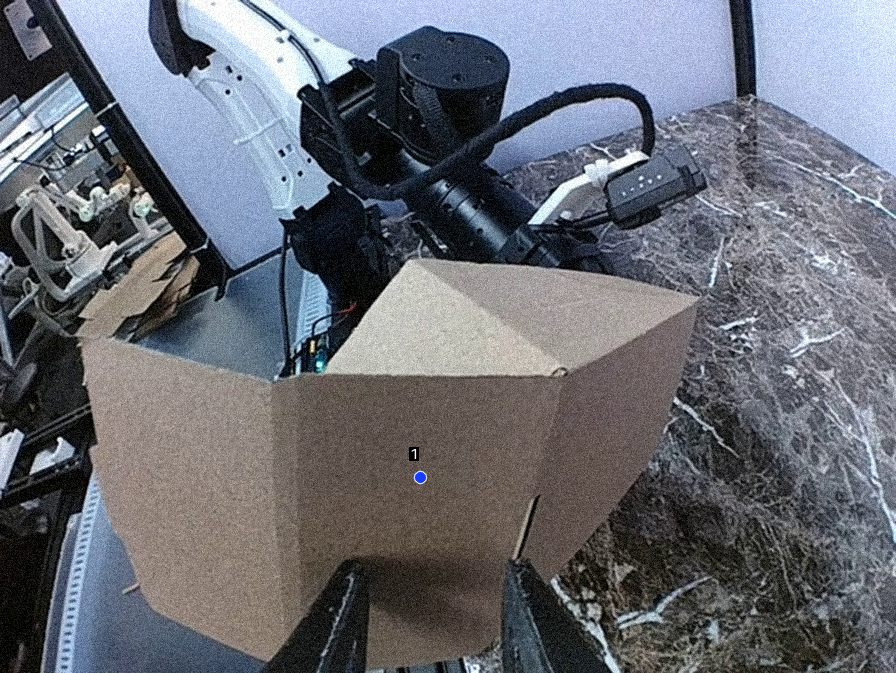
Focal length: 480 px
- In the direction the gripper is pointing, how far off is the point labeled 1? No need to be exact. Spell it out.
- one centimetre
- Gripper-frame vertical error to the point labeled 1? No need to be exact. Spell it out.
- up: two centimetres
